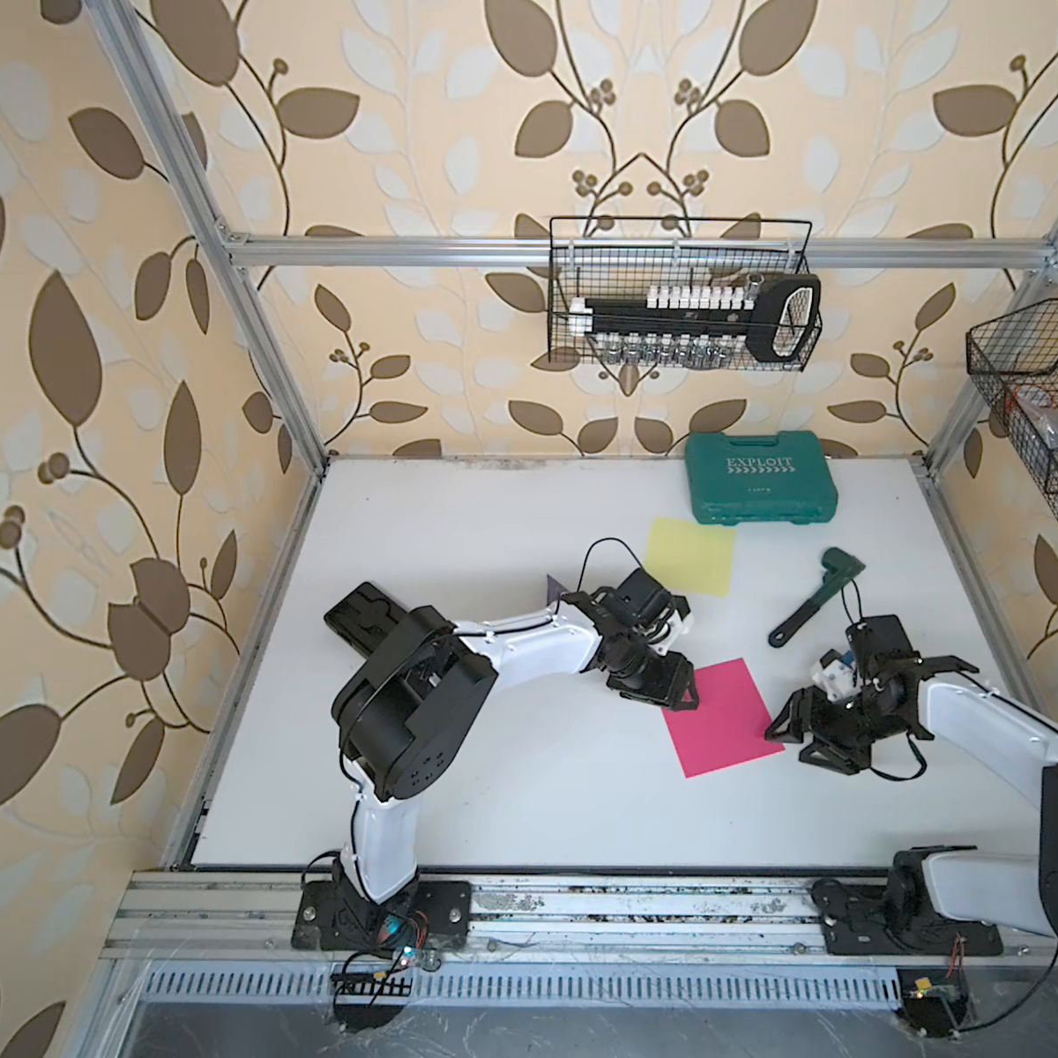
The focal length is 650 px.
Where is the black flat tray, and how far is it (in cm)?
(371, 613), 101.4 cm
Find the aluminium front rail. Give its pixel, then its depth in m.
(658, 914), 0.759 m
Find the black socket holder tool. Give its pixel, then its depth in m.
(778, 315), 0.854 m
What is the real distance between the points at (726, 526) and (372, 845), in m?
0.75
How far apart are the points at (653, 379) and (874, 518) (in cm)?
45.5
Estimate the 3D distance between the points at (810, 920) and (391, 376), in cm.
101.5
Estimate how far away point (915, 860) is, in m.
0.66
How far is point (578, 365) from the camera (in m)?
1.12
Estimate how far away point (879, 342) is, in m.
1.08
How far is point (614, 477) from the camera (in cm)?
119.0
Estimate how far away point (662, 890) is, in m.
0.78
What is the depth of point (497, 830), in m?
0.91
